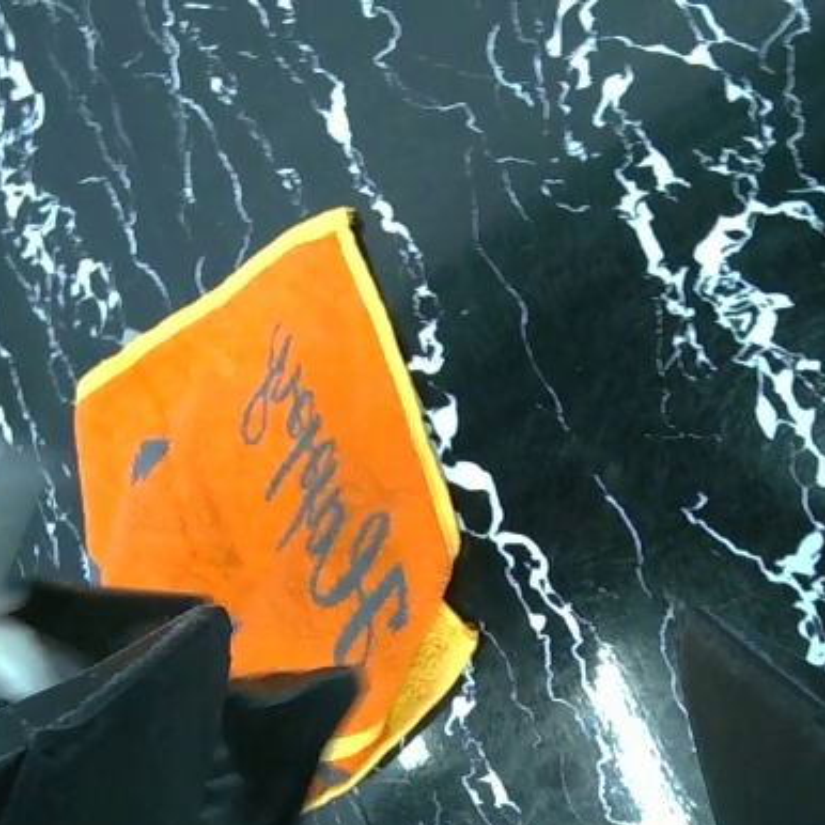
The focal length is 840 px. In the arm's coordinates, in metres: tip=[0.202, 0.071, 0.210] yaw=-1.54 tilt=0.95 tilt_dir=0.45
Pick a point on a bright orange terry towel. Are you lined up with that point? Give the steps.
Bright orange terry towel: at (261, 475)
Spot straight below the gripper: (716, 554)
Error right in the picture ≈ -0.221 m
Error up in the picture ≈ 0.034 m
Picture right, in the arm's axes = (cos(yaw), sin(yaw)) = (cos(-1.54), sin(-1.54)) = (0.031, -1.000)
Picture up, in the arm's axes = (-sin(yaw), cos(yaw)) = (1.000, 0.031)
Move = error right × picture right + error up × picture up = -0.221 × (0.031, -1.000) + 0.034 × (1.000, 0.031) = (0.027, 0.222) m
Goal = tip + move = (0.202, 0.071) + (0.027, 0.222) = (0.229, 0.293) m
Length of the move = √(0.027² + 0.222²) = 0.224 m
Lined up (within 0.02 m)? 0.224 ≥ 0.02, so no
